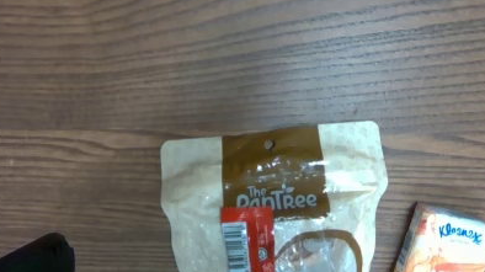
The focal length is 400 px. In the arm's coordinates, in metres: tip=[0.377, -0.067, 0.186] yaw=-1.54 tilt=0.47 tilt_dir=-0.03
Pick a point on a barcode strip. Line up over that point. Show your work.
Barcode strip: pixel (234, 229)
Where the gripper would land: (268, 169)
Gap right in the picture ≈ -0.021 m
Gap up in the picture ≈ -0.036 m
Picture right, in the arm's axes = (cos(yaw), sin(yaw)) = (cos(-1.54), sin(-1.54)) = (0.031, -1.000)
Picture up, in the arm's axes = (-sin(yaw), cos(yaw)) = (1.000, 0.031)
Move = gap right × picture right + gap up × picture up = -0.021 × (0.031, -1.000) + (-0.036) × (1.000, 0.031) = (-0.037, 0.020) m
Target = tip + move = (0.377, -0.067) + (-0.037, 0.020) = (0.340, -0.047) m
Length of the move = √((-0.037)² + 0.020²) = 0.042 m
Lined up already (within 0.02 m)? 0.042 ≥ 0.02, so no
